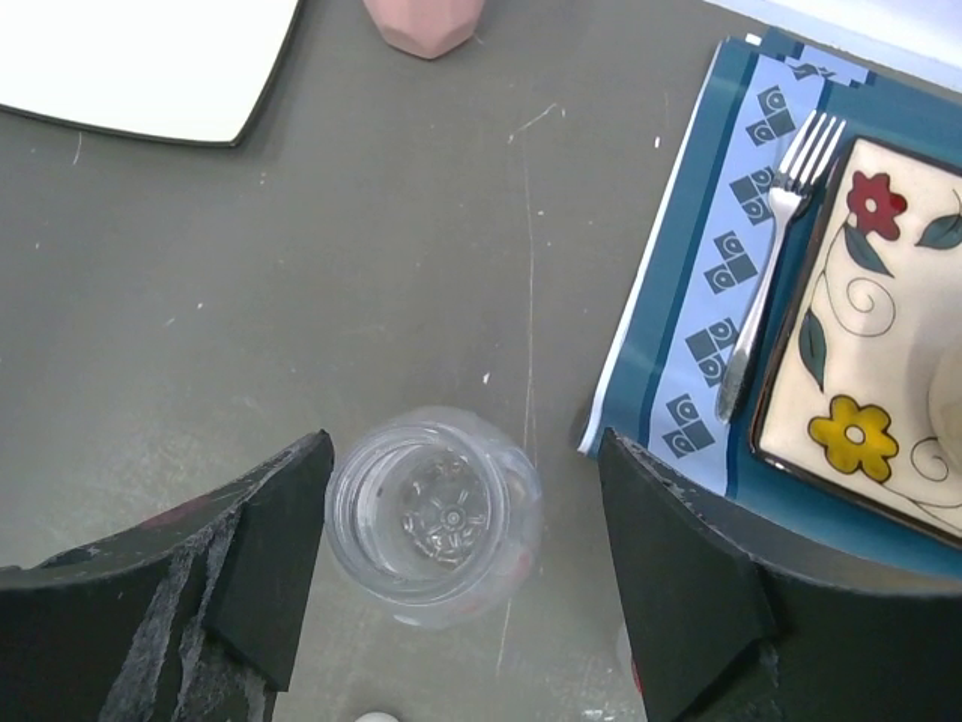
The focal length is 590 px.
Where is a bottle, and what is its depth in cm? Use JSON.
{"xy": [436, 459], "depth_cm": 31.3}
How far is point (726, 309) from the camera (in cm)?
34.1
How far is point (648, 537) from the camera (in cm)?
11.0
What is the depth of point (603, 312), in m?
0.341
